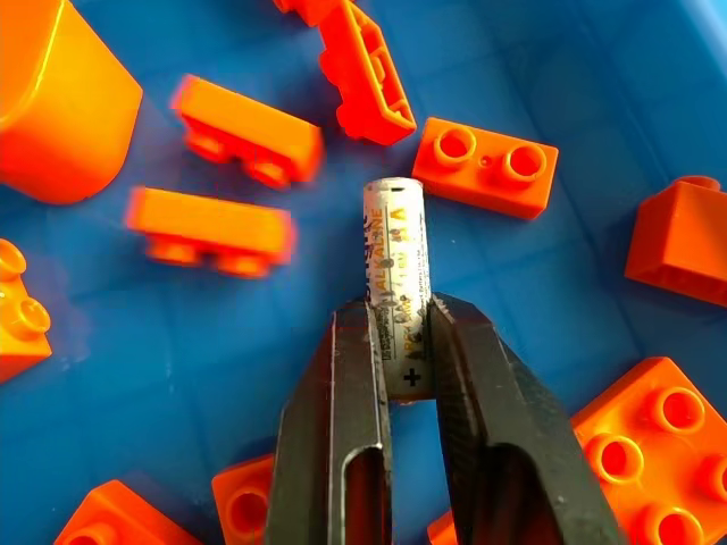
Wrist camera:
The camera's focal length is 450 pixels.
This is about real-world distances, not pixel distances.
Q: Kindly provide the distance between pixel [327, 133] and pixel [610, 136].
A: 69 mm.
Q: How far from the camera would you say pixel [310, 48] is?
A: 117 mm.
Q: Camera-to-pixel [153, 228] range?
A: 92 mm.
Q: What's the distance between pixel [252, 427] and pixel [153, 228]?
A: 48 mm.
